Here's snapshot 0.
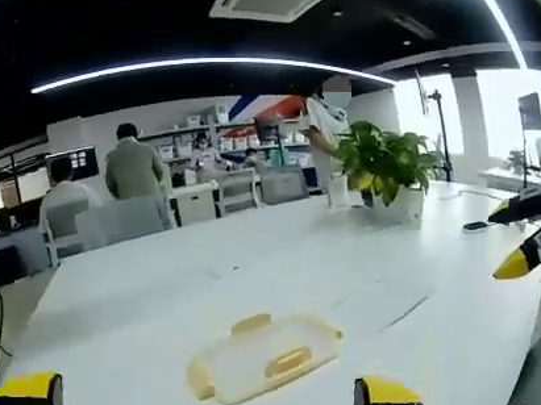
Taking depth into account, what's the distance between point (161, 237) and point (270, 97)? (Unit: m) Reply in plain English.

The distance from point (161, 237) to point (270, 97) is 5.97 m.

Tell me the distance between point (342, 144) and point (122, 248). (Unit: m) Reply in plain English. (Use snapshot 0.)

The Euclidean distance from point (342, 144) to point (122, 248) measures 0.89 m.

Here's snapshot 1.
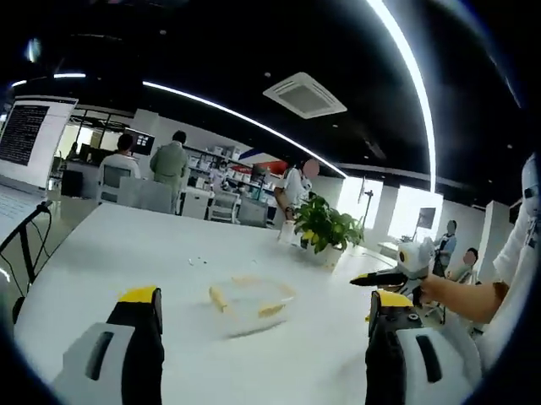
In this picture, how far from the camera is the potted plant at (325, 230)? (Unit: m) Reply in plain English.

The potted plant at (325, 230) is at a depth of 0.82 m.

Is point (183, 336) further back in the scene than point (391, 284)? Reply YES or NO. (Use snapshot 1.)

NO.

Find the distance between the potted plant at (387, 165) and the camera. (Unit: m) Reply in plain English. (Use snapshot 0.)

Looking through the camera, the potted plant at (387, 165) is about 0.81 m away.

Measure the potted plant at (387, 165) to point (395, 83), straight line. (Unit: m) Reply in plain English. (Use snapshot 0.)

A string stretched from the potted plant at (387, 165) to point (395, 83) would measure 6.34 m.

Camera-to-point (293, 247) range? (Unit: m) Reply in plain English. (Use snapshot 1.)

The distance between the lens and point (293, 247) is 1.13 m.

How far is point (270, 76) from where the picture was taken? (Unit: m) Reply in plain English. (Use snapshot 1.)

Point (270, 76) lies at roughly 2.25 m from the camera.

